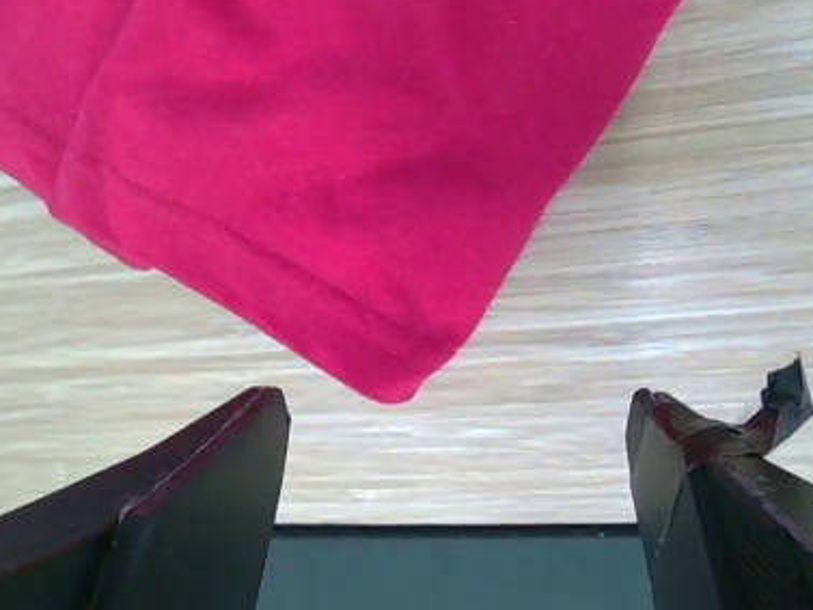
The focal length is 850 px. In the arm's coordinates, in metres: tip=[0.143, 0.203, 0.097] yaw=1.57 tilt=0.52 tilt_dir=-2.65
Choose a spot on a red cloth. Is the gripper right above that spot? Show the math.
Red cloth: pixel (300, 48)
Where the gripper would land: (545, 254)
Offset right in the image ≈ -0.064 m
Offset up in the image ≈ 0.052 m
Image right, in the arm's axes = (cos(yaw), sin(yaw)) = (cos(1.57), sin(1.57)) = (0.001, 1.000)
Image up, in the arm's axes = (-sin(yaw), cos(yaw)) = (-1.000, 0.001)
Move = offset right * image right + offset up * image up = -0.064 * (0.001, 1.000) + 0.052 * (-1.000, 0.001) = (-0.052, -0.064) m
Target = tip + move = (0.143, 0.203) + (-0.052, -0.064) = (0.091, 0.139) m
Length of the move = sqrt((-0.052)^2 + (-0.064)^2) = 0.082 m
Lined up (within 0.02 m)? 0.082 >= 0.02, so no
